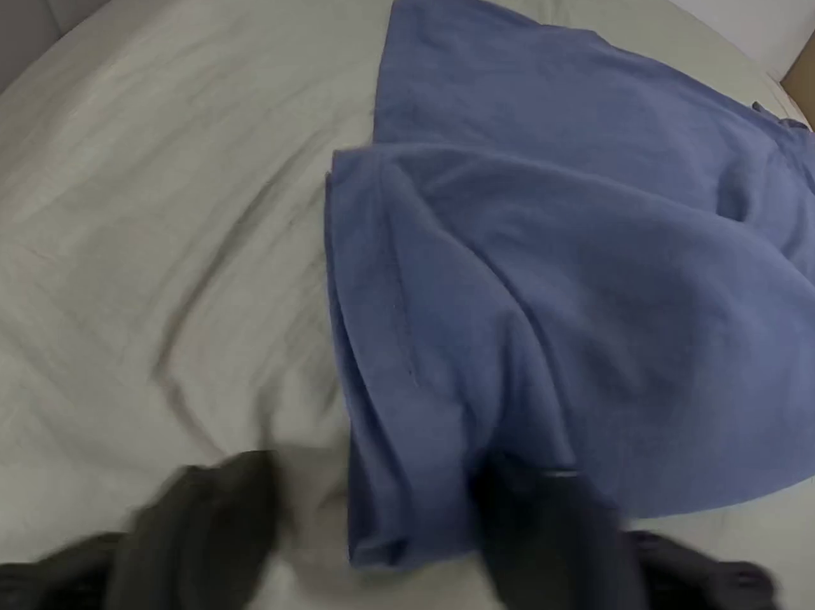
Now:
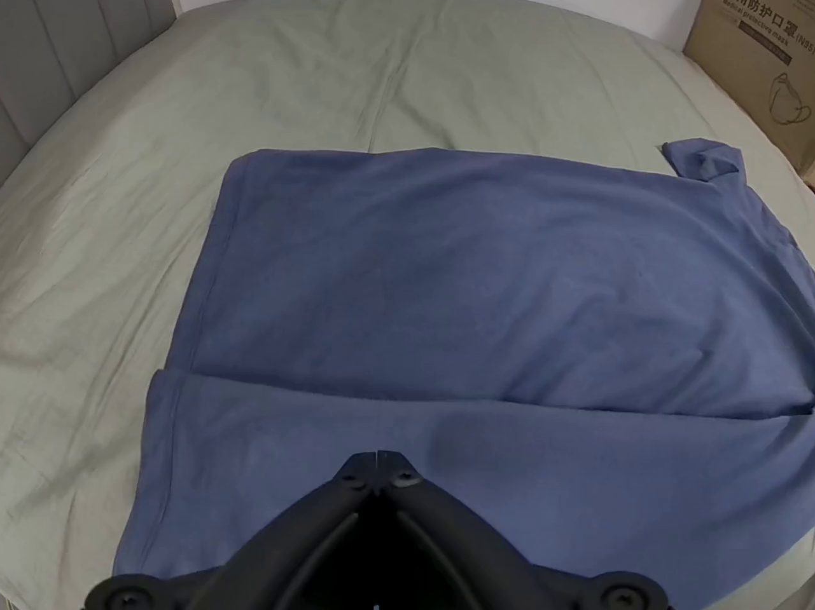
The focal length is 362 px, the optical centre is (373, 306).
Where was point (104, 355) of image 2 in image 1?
[123, 331]
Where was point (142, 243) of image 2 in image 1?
[208, 145]
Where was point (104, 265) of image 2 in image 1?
[139, 172]
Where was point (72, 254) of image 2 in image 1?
[91, 153]
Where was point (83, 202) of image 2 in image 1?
[120, 86]
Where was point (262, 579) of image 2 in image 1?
on the gripper
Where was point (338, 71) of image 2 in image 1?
out of view
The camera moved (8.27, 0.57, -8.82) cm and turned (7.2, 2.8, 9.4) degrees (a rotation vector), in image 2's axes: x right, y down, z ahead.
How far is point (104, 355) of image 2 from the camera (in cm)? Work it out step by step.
In image 1: (123, 331)
Lens distortion: too large to triangulate
Depth by eye ≈ 19.1 cm
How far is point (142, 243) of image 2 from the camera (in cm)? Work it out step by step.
In image 1: (208, 145)
Lens distortion: too large to triangulate
Depth by eye ≈ 23.6 cm
